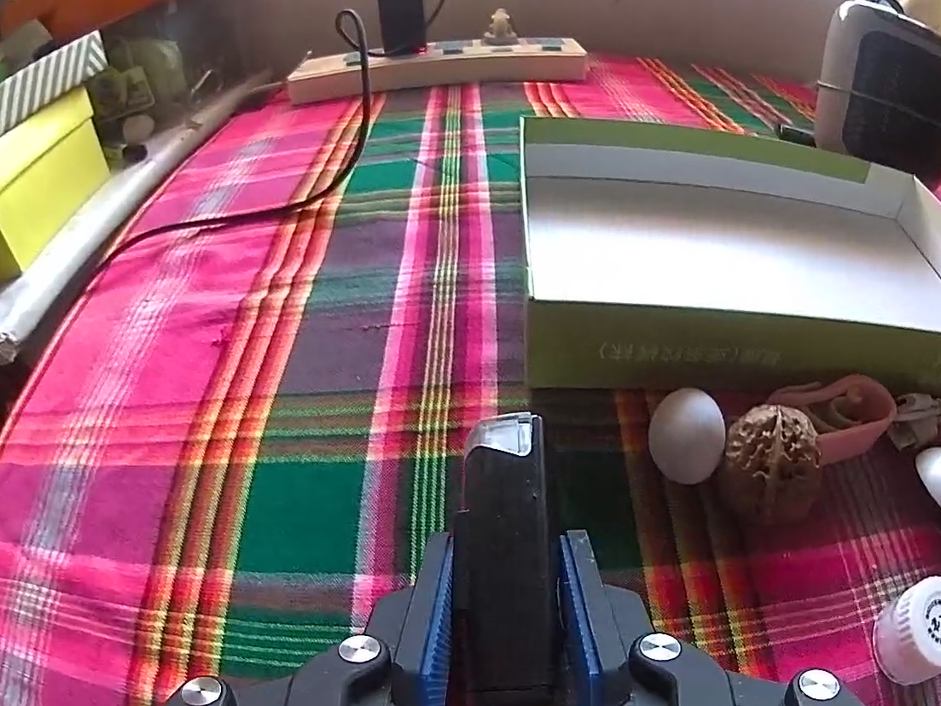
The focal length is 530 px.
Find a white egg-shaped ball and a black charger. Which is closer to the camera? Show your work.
White egg-shaped ball: pixel (685, 434), depth ≈ 13.0 cm
Black charger: pixel (401, 14), depth ≈ 33.7 cm
Depths: 13.0 < 33.7
Closer: white egg-shaped ball
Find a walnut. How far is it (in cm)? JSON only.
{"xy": [770, 460], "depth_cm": 11.8}
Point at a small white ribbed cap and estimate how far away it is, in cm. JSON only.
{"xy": [923, 629], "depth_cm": 9.3}
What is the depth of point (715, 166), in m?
0.238
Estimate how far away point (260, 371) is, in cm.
17.3
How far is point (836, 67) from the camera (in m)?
0.241
